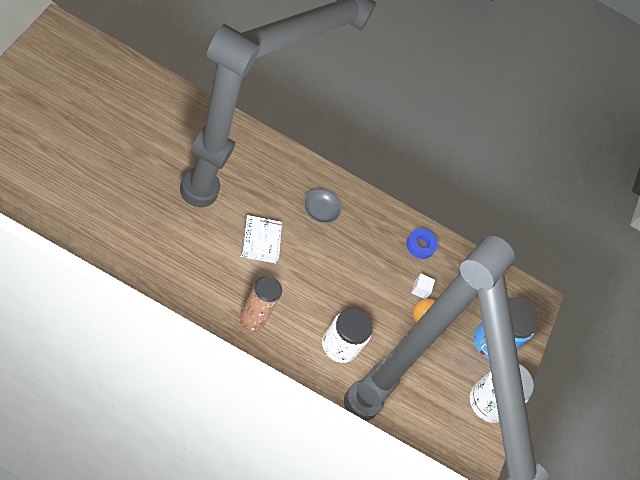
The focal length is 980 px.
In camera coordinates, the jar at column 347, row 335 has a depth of 6 feet.
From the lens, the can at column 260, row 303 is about 6 feet away.
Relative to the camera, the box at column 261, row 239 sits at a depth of 6 feet.
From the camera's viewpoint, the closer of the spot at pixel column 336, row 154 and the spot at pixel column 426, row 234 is the spot at pixel column 426, row 234.
